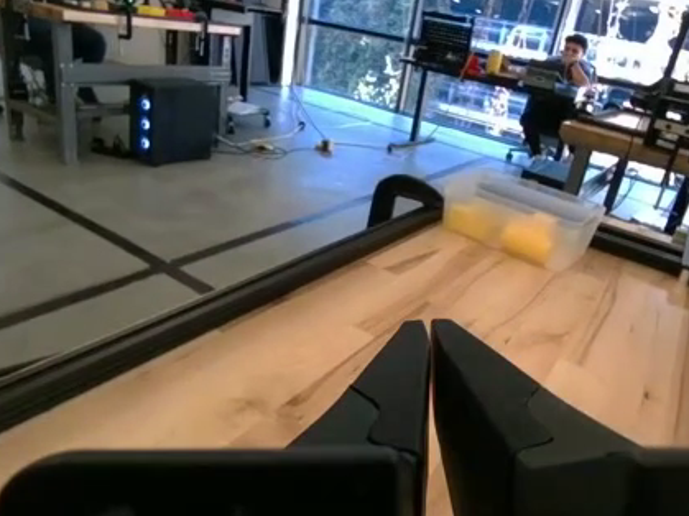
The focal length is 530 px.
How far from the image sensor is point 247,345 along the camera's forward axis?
407 millimetres

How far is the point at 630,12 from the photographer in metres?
3.798

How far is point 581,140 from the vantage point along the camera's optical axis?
6.201 feet

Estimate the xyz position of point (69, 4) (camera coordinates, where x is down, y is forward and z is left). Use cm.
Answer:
(-131.6, 281.7, 141.6)

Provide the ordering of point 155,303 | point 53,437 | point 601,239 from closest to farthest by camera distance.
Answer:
point 53,437 < point 601,239 < point 155,303

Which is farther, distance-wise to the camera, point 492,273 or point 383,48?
point 383,48

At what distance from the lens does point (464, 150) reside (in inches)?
184.13

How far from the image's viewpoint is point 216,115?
3.514m

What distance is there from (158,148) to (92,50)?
0.656 metres

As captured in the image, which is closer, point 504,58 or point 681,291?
point 681,291

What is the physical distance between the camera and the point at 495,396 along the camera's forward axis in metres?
0.071

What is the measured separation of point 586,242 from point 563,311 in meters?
0.176

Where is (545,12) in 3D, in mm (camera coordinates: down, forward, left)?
(-1966, 4121, -1606)

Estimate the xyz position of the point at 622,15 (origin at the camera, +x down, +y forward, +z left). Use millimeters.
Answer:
(-1825, 3831, -2091)

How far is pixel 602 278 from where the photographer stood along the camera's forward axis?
2.053 ft

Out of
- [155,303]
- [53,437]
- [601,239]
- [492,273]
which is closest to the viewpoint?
[53,437]

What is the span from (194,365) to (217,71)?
11.664 feet

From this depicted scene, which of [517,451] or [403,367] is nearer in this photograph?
[517,451]

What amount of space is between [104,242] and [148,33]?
1835 millimetres

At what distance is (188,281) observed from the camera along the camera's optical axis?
2131mm

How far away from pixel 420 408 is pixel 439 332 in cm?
3.1

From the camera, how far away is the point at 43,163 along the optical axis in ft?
10.109

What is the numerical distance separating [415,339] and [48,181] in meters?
3.209
